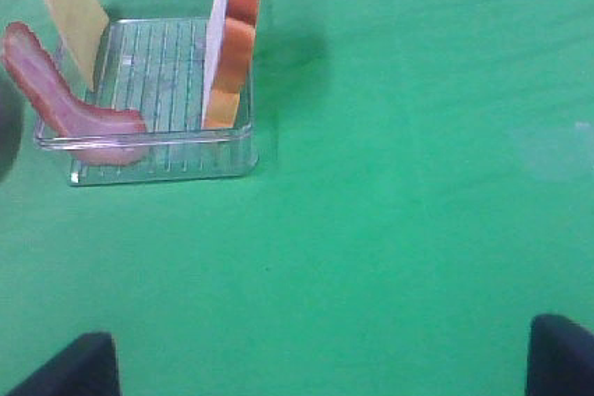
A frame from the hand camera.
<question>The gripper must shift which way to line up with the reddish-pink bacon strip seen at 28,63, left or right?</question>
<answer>My answer: left.</answer>
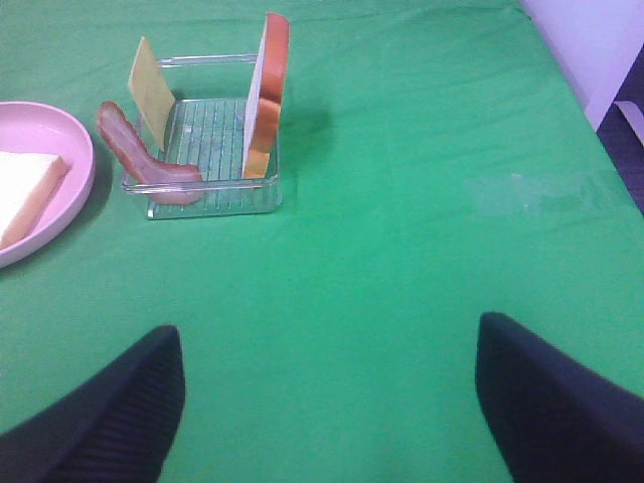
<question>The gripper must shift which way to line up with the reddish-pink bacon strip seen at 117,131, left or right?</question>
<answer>My answer: left.</answer>
